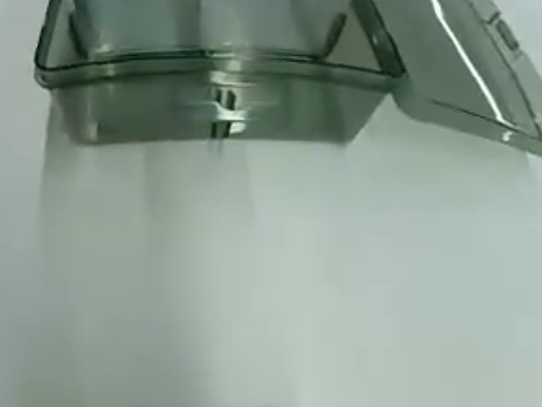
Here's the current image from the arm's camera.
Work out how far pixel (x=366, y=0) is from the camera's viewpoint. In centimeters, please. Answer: 14.5 cm.
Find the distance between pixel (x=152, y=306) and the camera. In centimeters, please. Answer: 12.0 cm.
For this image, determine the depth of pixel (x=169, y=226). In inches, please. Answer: 5.2 in.
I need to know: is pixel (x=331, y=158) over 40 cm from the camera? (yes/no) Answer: No.
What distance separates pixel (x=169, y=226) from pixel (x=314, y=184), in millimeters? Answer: 56 mm.
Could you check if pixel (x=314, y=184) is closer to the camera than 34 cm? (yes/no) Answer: Yes.
